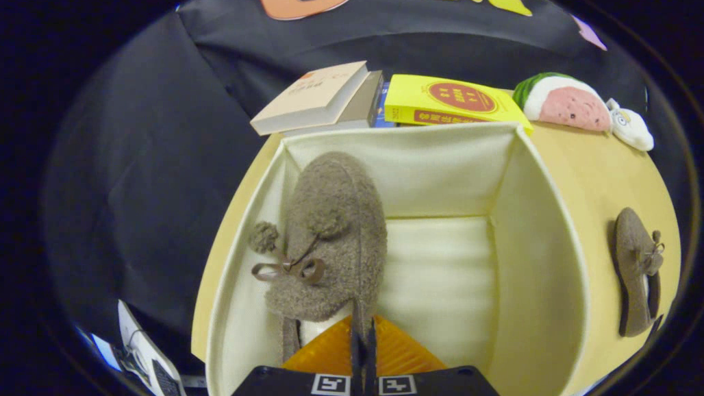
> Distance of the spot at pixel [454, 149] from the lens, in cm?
14.4cm
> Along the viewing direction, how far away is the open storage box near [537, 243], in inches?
4.1in
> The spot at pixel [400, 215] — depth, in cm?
24.5cm
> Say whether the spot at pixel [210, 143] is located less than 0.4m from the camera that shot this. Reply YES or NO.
NO
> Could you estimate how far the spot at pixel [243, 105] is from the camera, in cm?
73.9cm
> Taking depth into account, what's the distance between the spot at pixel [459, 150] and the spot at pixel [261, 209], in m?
0.153m
